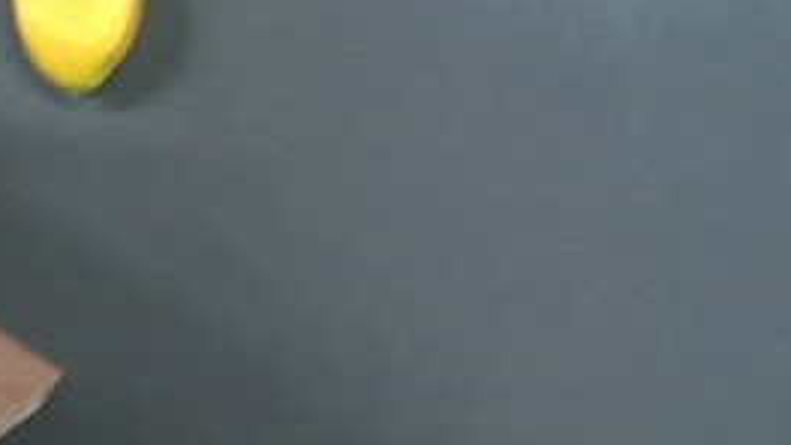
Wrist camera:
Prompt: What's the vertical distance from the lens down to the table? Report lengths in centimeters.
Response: 56.1 centimetres

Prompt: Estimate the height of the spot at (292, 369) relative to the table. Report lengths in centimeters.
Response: 0.0 centimetres

